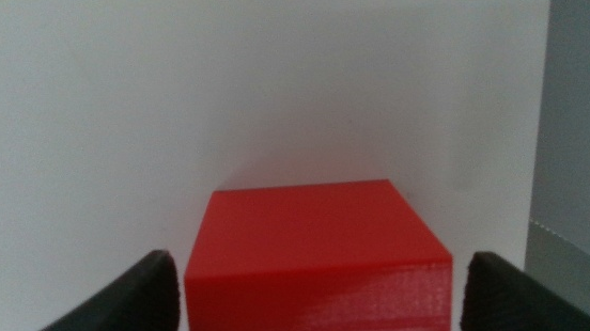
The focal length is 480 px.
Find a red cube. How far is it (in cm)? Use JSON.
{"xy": [313, 253], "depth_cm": 9.8}
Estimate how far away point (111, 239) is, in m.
0.142
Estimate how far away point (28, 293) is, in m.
0.143
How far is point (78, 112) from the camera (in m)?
0.134
